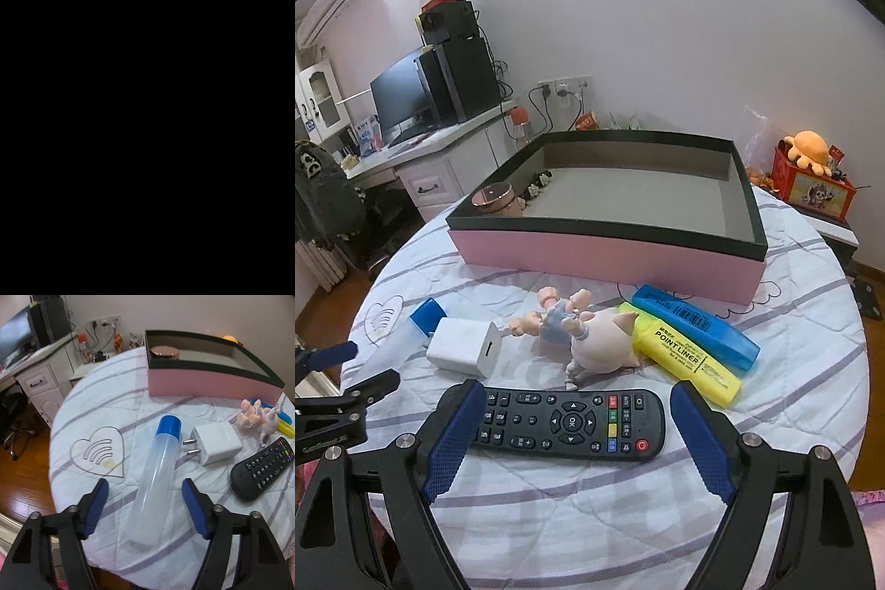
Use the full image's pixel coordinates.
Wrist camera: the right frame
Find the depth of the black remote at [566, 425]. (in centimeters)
14.8

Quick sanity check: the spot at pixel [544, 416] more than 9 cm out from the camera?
yes

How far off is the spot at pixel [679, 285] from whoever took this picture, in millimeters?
212

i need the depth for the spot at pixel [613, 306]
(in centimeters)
21.8

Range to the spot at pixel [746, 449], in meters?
0.065

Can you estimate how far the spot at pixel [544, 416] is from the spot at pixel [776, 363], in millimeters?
162

